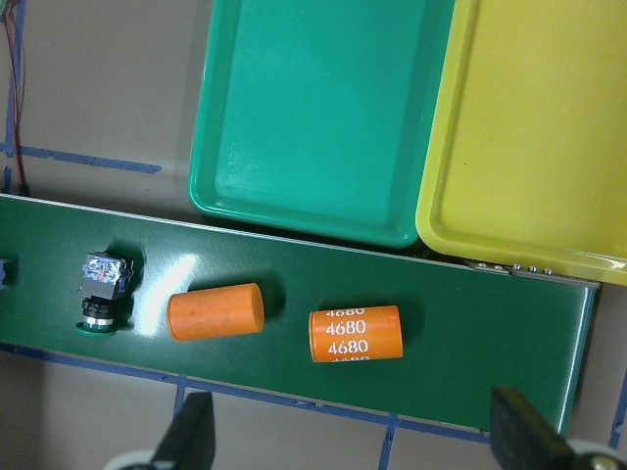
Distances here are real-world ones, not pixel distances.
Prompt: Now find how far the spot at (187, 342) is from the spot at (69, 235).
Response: ~0.157 m

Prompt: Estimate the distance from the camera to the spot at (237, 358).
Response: The camera is 0.446 m from the spot at (237, 358).

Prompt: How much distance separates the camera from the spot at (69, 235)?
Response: Maybe 0.448 m.

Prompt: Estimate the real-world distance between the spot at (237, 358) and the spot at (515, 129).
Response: Estimated: 0.364 m.

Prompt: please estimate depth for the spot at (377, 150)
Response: Depth: 0.484 m.

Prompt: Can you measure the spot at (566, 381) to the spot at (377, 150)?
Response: Roughly 0.287 m.

